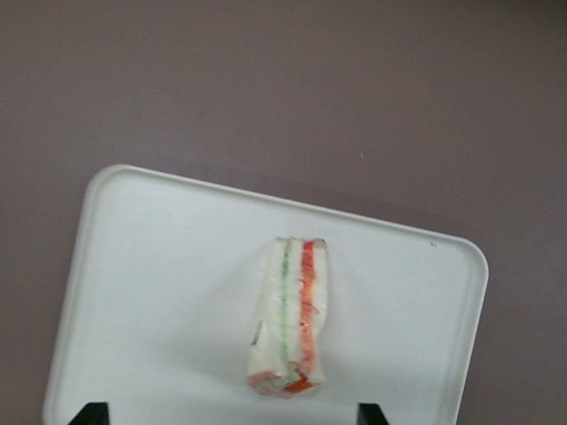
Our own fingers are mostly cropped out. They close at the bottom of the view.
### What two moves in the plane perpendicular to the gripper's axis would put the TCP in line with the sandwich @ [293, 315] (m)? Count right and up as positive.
[0.036, -0.028]

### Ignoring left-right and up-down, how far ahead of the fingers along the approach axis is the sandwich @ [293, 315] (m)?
0.237

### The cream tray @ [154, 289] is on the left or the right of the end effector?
left

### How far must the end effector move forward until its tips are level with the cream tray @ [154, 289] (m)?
0.236

